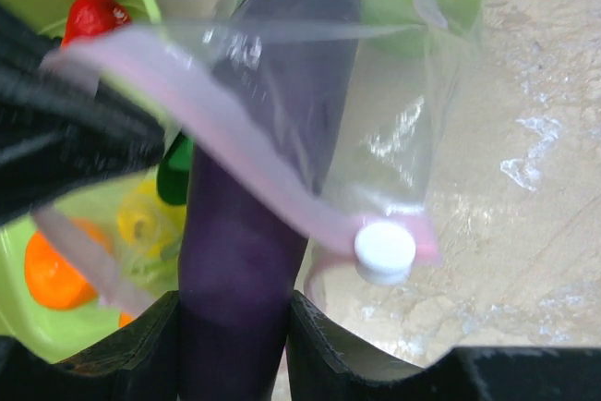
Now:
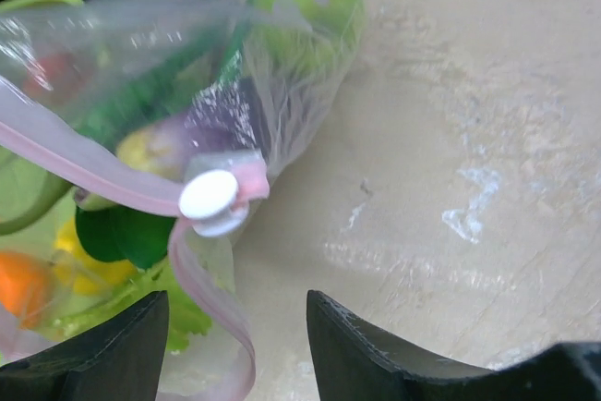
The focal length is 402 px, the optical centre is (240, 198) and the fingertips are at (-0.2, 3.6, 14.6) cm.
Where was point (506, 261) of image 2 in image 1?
[562, 207]
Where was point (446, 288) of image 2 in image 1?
[503, 234]
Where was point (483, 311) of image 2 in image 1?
[537, 254]
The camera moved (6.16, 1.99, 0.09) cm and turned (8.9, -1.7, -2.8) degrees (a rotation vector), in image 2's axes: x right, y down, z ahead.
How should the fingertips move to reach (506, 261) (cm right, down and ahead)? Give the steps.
Same point in image 1: (562, 207)
Lens distortion: small
Without the rotation = (562, 207) rotated by (-8.9, 1.7, 2.8) degrees = (586, 288)
Shift in x = 586 - 506 = 80 px
Pixels from centre = 586 - 240 = 346 px
Depth = (focal length × move right - pixels from centre × move ahead) / shift = (402 × 6.16 - 346 × 0.09) / 80 = (2476.32 - 31.14) / 80 = 2445.18 / 80 = 30.6 cm
Right of the camera ≈ 20.5 cm
Down from the camera ≈ 4.9 cm
Offset = (right, down, depth) - fingertips = (20.5, 4.9, 30.6) - (-0.2, 3.6, 14.6) = (20.7, 1.3, 16.0) cm
Between the fingers? no
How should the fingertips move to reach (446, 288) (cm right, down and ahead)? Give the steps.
Same point in image 1: (503, 234)
Lens distortion: small
Without the rotation = (503, 234) rotated by (-8.9, 1.7, 2.8) degrees = (525, 314)
Shift in x = 525 - 446 = 79 px
Pixels from centre = 525 - 240 = 285 px
Depth = (focal length × move right - pixels from centre × move ahead) / shift = (402 × 6.16 - 285 × 0.09) / 79 = (2476.32 - 25.65) / 79 = 2450.67 / 79 = 31.0 cm
Right of the camera = (x - centre x) × depth / focal length = (446 - 240) × 31.0 / 402 = 15.9 cm
Down from the camera = (y - centre y) × depth / focal length = (288 - 198) × 31.0 / 402 = 6.9 cm
Offset = (right, down, depth) - fingertips = (15.9, 6.9, 31.0) - (-0.2, 3.6, 14.6) = (16.1, 3.3, 16.4) cm
Between the fingers? no
